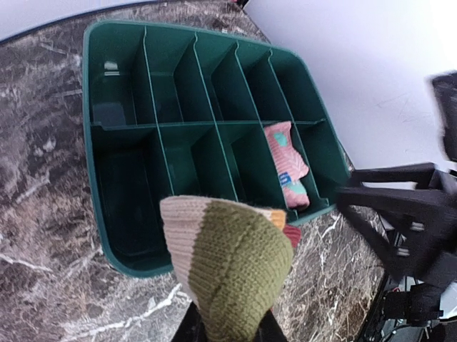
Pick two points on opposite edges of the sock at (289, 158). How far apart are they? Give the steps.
Real span ≈ 10.5 cm
Edges: (278, 123), (304, 207)
Span in the image = √((304 - 278)² + (207 - 123)²) = 88 px
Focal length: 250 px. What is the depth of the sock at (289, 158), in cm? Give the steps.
Depth = focal length × real span / span in the image = 250 × 10.5 / 88 = 29.8 cm
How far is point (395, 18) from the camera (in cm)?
32.6
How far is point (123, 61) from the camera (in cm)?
25.5
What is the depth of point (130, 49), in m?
0.24
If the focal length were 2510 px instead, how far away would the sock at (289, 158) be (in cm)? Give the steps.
Depth = focal length × real span / span in the image = 2510 × 10.5 / 88 = 299.5 cm
